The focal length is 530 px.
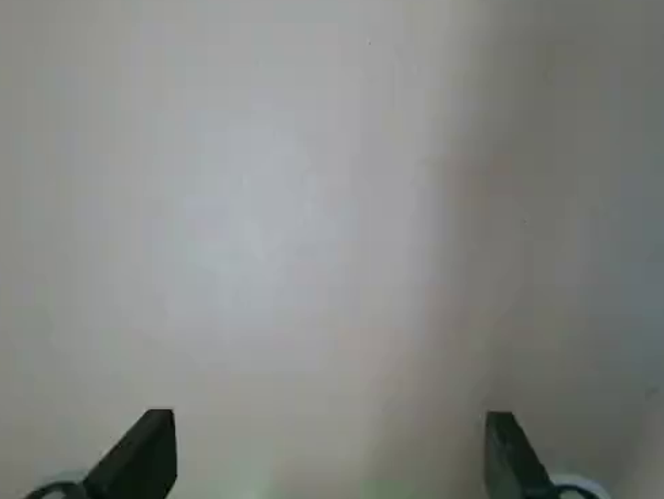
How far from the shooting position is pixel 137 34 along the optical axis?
54.6 cm

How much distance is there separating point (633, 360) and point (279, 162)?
1.530 ft

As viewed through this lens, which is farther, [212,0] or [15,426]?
[15,426]

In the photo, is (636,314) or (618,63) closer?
(618,63)

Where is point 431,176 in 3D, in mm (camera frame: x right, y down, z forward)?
(106, -78, 558)

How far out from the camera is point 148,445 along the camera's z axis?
0.413ft

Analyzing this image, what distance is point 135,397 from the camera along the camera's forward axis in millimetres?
660

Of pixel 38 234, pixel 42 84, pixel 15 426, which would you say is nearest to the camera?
pixel 42 84

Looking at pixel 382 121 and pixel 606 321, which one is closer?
pixel 382 121

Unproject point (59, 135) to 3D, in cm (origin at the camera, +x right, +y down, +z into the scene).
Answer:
(-29.3, -12.3, 58.1)

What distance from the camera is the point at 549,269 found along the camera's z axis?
0.573 m

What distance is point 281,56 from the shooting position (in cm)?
53.9

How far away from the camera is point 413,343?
610mm

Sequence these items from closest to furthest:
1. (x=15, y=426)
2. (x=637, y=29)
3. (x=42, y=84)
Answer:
(x=637, y=29), (x=42, y=84), (x=15, y=426)

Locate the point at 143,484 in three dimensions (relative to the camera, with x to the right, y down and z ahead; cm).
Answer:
(-4.3, 5.4, 12.3)

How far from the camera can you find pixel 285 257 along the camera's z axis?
596 mm

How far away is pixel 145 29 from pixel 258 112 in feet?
0.456

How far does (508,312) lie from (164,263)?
15.55 inches

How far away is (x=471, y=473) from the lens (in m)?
0.650

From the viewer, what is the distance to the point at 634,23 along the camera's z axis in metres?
0.501

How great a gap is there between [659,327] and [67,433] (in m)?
0.731

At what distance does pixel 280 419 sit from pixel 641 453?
0.447 metres

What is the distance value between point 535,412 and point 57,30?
2.223 ft
